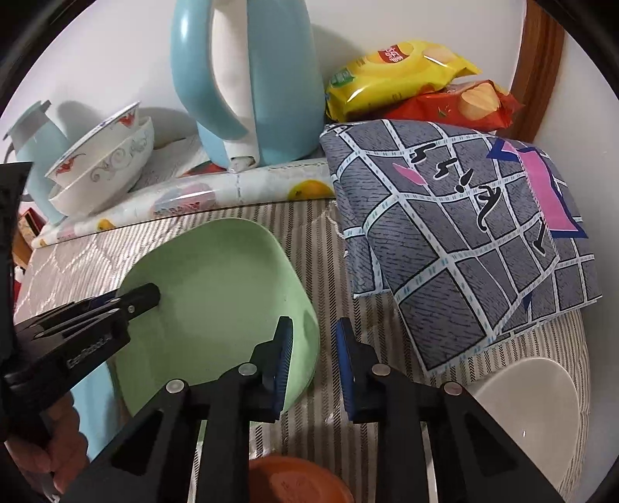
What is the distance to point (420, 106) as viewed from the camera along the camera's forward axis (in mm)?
187

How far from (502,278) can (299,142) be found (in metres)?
0.206

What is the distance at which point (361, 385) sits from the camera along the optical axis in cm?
6.9

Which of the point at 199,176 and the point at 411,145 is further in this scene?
the point at 199,176

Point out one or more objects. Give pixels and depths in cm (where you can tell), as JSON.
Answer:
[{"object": "orange dish", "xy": [298, 483]}, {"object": "blue flask", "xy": [35, 154]}, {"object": "folded grey patterned cloth", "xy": [457, 239], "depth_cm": 11.5}, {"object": "white plate", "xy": [537, 406]}]

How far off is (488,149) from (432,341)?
6.16 inches

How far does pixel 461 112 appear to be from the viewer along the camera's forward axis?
0.492 feet

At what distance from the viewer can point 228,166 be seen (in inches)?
8.19

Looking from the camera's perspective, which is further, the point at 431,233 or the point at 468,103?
the point at 468,103

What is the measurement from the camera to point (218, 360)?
14.1 centimetres

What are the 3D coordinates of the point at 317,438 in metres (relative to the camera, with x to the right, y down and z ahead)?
(0.002, 0.104, 0.114)

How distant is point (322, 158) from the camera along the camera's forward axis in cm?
19.7

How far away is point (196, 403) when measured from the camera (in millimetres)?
60

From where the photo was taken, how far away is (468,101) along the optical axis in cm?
14.1

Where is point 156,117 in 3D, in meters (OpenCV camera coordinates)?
(-0.259, -0.240, 0.271)

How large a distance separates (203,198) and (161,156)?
0.197 metres

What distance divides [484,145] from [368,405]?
19.6cm

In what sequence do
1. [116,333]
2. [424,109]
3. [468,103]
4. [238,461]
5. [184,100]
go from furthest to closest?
[424,109], [468,103], [184,100], [116,333], [238,461]
